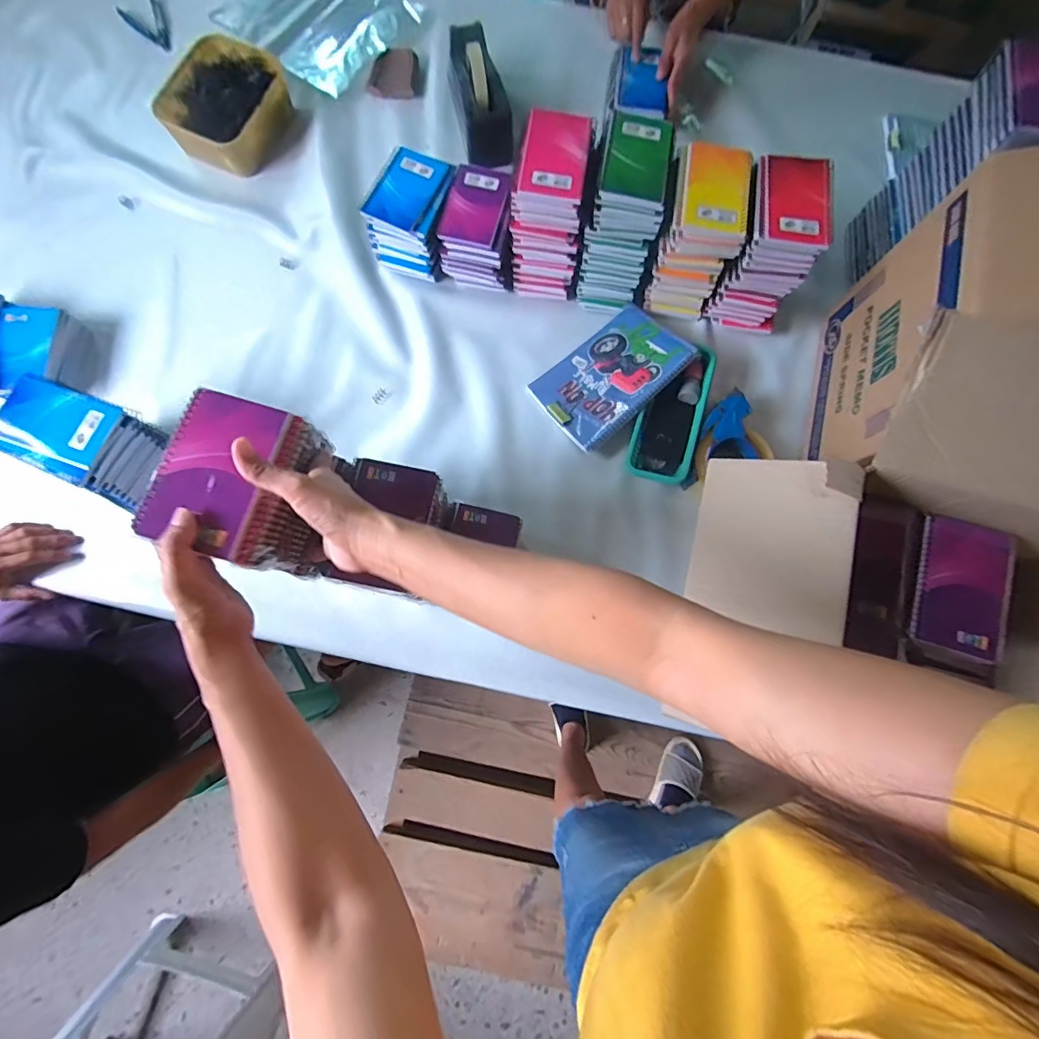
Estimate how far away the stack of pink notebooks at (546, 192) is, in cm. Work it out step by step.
Edge pixels: (558, 111), (535, 298)
Real size ≈ 27.7 cm
Size in the image = √((558 - 535)² + (298 - 111)²) = 188 px
Focal length ≈ 490 px
Depth = focal length · real size / size in the image = 490 · 27.7 / 188 = 72.2 cm
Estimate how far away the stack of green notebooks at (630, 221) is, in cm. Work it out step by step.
Edge pixels: (647, 116), (606, 307)
Real size ≈ 28.7 cm
Size in the image = √((647 - 606)² + (307 - 116)²) = 195 px
Depth = focal length · real size / size in the image = 490 · 28.7 / 195 = 72.1 cm
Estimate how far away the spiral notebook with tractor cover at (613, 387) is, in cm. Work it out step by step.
Edge pixels: (557, 425), (672, 332)
Real size ≈ 22.6 cm
Size in the image = √((672 - 557)² + (425 - 332)²) = 148 px
Depth = focal length · real size / size in the image = 490 · 22.6 / 148 = 74.8 cm
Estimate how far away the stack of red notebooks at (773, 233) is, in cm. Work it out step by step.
Edge pixels: (810, 158), (748, 331)
Real size ≈ 26.8 cm
Size in the image = √((810 - 748)² + (331 - 158)²) = 184 px
Depth = focal length · real size / size in the image = 490 · 26.8 / 184 = 71.4 cm
